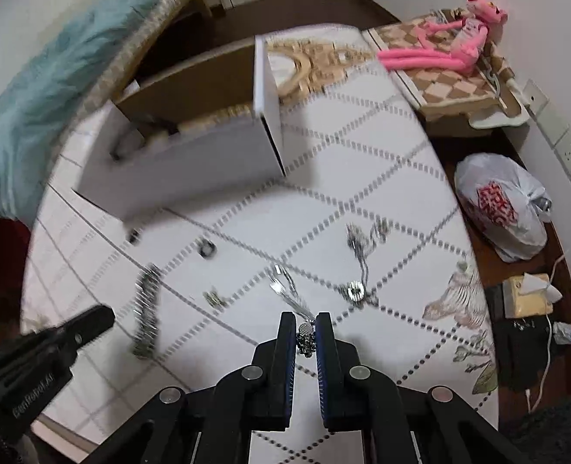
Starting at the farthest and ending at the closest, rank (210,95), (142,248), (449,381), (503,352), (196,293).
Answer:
(503,352), (210,95), (142,248), (196,293), (449,381)

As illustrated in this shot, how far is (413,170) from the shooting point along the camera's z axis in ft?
0.616

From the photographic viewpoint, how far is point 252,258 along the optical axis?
0.188 metres

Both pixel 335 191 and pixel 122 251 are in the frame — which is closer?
pixel 335 191

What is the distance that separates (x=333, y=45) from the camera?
0.282 metres

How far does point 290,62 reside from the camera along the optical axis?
0.919ft

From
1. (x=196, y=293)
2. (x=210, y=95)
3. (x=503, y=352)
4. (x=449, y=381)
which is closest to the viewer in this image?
(x=449, y=381)

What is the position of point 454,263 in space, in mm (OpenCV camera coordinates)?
(114, 19, 154)

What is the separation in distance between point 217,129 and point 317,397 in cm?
17.7

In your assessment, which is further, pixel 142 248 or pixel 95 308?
pixel 142 248

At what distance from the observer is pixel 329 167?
0.204 metres

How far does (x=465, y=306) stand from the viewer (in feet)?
0.460

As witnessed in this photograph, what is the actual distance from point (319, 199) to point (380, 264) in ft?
0.212

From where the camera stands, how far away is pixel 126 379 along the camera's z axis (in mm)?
172

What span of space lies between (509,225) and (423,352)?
1.558ft

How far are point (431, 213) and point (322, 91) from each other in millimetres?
164

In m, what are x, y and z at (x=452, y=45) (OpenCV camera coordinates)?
(0.447, -0.537, 0.496)

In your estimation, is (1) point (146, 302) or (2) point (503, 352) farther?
(2) point (503, 352)

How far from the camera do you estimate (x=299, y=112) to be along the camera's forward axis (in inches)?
9.35

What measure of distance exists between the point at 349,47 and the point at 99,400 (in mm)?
480

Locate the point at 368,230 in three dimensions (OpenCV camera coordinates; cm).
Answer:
(5.7, -0.1, 17.7)

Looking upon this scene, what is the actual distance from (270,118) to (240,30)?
1648mm

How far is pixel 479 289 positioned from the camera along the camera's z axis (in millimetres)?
144
